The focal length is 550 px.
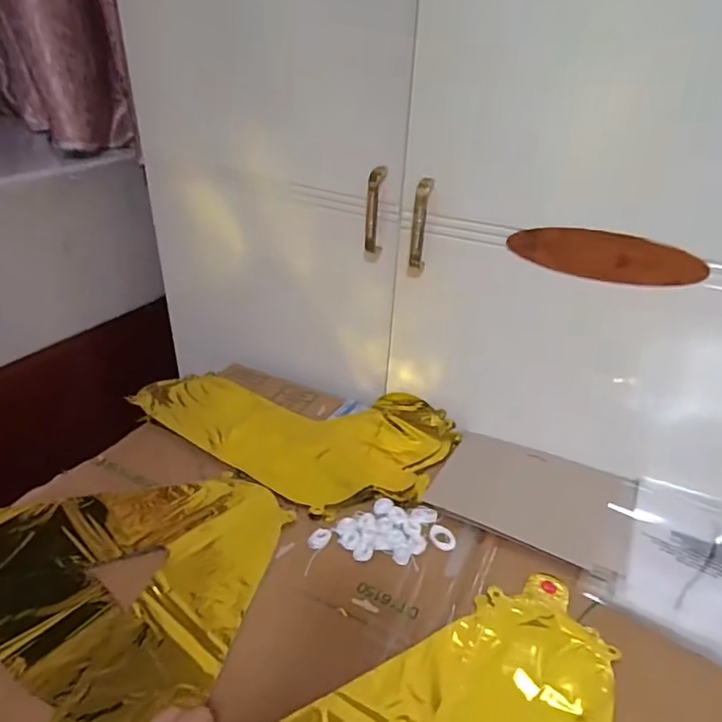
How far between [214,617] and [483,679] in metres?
0.245

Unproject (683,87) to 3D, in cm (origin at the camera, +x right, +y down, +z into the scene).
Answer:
(35.1, -29.4, 63.2)

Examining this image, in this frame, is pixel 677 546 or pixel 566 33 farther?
pixel 566 33

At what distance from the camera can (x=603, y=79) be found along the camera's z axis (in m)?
0.667

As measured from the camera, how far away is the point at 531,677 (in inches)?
17.94

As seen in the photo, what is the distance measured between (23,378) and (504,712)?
86.5 cm

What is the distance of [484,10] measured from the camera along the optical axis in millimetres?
645

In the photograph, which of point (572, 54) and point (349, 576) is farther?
point (572, 54)

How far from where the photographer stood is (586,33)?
65.8cm

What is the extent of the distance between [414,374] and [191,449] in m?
0.311

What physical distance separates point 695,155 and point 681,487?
38.5cm

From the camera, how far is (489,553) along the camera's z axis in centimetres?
57.4

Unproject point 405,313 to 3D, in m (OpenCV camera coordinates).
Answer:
(0.057, -0.058, 0.722)

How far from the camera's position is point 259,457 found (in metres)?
0.685

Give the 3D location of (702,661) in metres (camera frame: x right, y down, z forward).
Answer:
(0.310, 0.275, 0.481)

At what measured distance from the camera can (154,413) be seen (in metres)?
0.753

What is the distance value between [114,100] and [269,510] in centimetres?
86.7

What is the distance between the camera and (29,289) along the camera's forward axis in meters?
0.968

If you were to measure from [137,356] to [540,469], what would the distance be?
0.756m

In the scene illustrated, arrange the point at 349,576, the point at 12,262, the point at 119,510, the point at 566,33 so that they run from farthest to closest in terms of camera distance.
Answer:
1. the point at 12,262
2. the point at 566,33
3. the point at 119,510
4. the point at 349,576

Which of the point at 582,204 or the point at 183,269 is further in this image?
the point at 183,269

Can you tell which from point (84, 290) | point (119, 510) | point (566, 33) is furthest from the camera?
point (84, 290)

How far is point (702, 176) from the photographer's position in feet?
2.062
